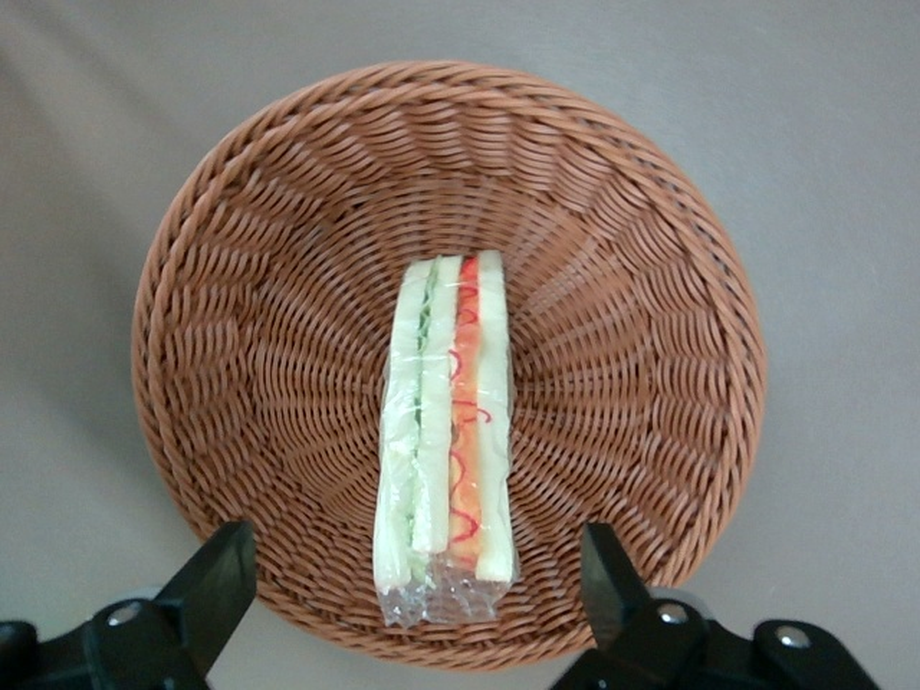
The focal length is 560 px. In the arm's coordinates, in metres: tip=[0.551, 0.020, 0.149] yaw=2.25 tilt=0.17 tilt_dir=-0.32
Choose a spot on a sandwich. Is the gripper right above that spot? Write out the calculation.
Sandwich: at (442, 439)
Going straight down, the gripper lands at: (445, 469)
Error right in the picture ≈ -0.002 m
Error up in the picture ≈ 0.007 m
Picture right, in the arm's axes = (cos(yaw), sin(yaw)) = (cos(2.25), sin(2.25)) = (-0.628, 0.778)
Picture up, in the arm's axes = (-sin(yaw), cos(yaw)) = (-0.778, -0.628)
Move = error right × picture right + error up × picture up = -0.002 × (-0.628, 0.778) + 0.007 × (-0.778, -0.628) = (-0.004, -0.006) m
Target = tip + move = (0.551, 0.020) + (-0.004, -0.006) = (0.547, 0.014) m
Distance to move = √((-0.004)² + (-0.006)²) = 0.007 m
Lined up (within 0.02 m)? 0.007 < 0.02, so yes
